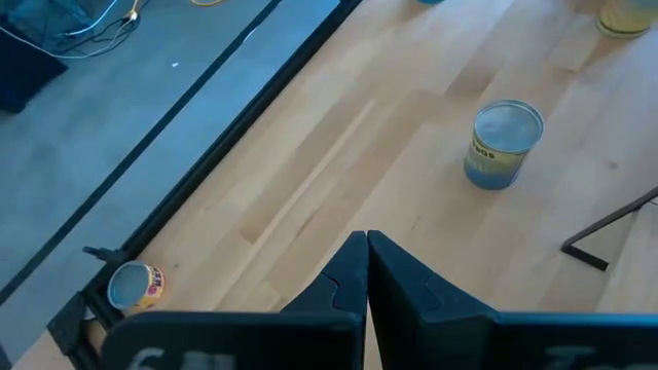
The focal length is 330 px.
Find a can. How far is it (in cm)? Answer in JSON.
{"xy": [508, 127], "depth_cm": 35.8}
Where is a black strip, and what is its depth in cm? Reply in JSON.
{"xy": [129, 159], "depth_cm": 179.3}
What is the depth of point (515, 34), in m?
0.516
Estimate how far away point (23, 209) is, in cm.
183.1
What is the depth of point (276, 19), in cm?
198.8
